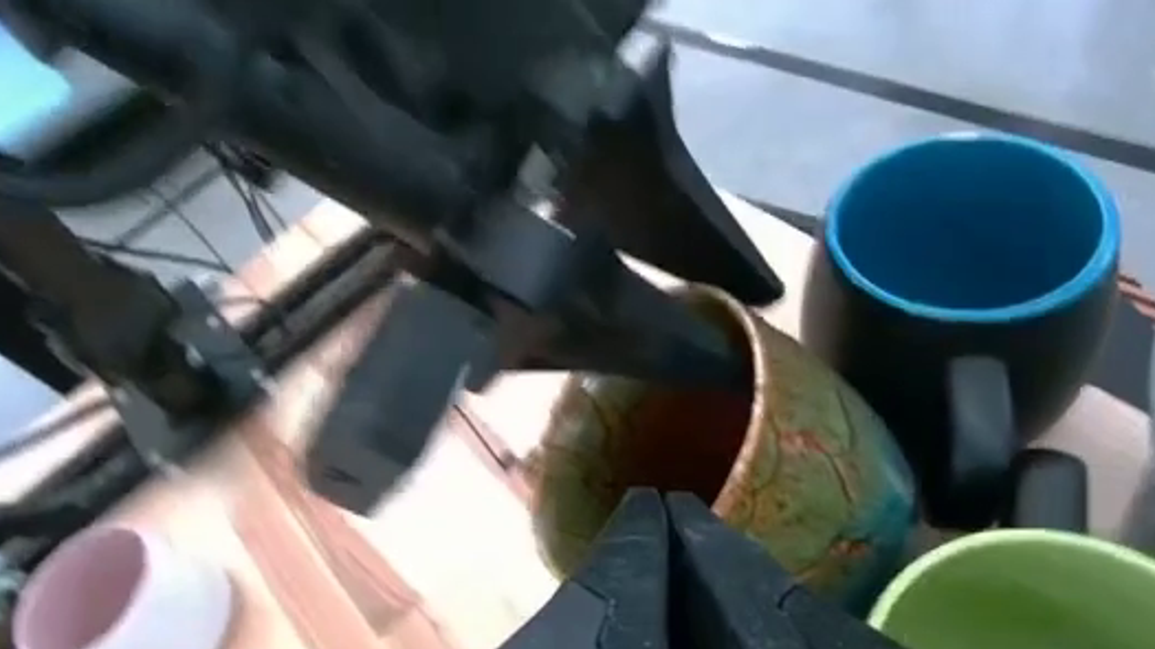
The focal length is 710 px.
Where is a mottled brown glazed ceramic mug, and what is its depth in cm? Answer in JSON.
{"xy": [786, 454], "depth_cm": 17.4}
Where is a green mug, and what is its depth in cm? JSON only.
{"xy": [1030, 597], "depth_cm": 18.6}
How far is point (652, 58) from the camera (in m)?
0.19
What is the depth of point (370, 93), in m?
0.15
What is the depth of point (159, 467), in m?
0.62
